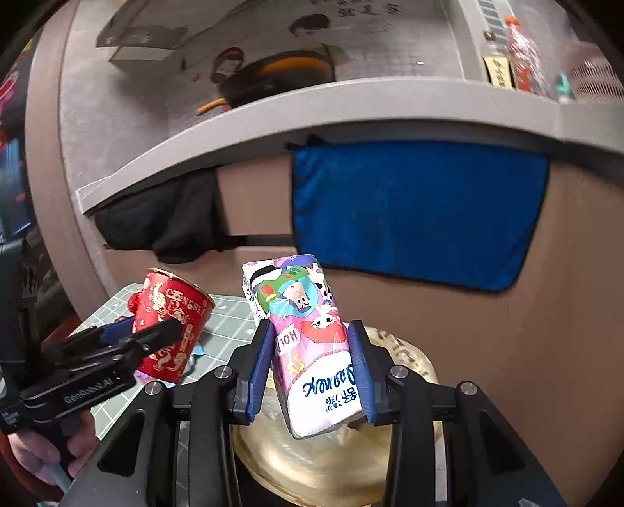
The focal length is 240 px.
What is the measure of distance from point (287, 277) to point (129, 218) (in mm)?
605

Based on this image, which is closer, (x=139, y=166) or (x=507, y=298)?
(x=507, y=298)

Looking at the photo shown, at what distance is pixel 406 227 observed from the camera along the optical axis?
307mm

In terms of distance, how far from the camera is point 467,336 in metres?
0.35

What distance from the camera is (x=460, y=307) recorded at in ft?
1.10

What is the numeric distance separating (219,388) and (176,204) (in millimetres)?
458

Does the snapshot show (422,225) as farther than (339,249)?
No

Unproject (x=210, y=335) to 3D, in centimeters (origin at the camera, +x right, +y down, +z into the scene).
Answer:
(-18.1, 12.8, 39.2)

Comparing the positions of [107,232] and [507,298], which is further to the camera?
[107,232]

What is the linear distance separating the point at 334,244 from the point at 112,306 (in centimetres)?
64.4

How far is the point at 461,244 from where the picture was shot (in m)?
0.29

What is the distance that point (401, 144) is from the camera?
0.26 meters

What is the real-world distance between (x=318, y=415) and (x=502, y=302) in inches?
14.96

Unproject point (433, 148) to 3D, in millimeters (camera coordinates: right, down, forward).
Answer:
(154, -145, 246)

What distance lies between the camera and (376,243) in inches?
13.16

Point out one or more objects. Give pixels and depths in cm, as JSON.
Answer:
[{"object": "tissue pack", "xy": [312, 343], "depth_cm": 10.9}, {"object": "trash bin", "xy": [406, 351], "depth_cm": 27.4}, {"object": "paper cup", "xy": [177, 303], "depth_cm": 16.4}]

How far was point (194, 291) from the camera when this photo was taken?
0.18 metres

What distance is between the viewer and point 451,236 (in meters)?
0.29
